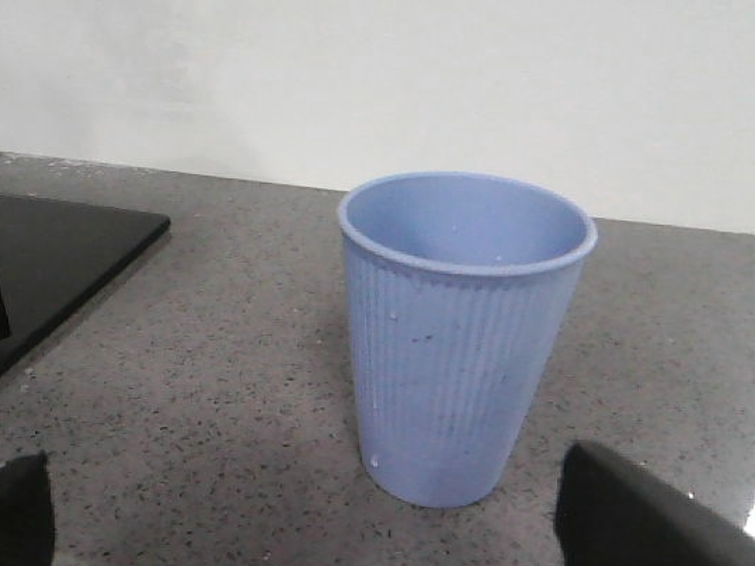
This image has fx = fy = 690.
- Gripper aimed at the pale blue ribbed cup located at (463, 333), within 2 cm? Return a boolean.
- False
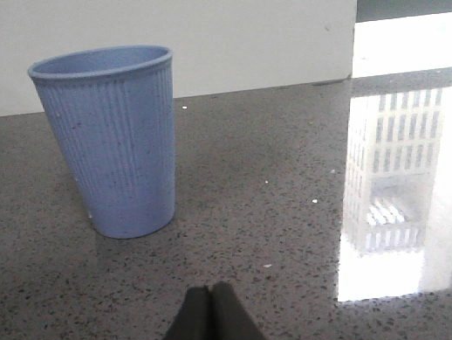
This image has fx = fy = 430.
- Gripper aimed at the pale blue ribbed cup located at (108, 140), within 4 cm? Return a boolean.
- False
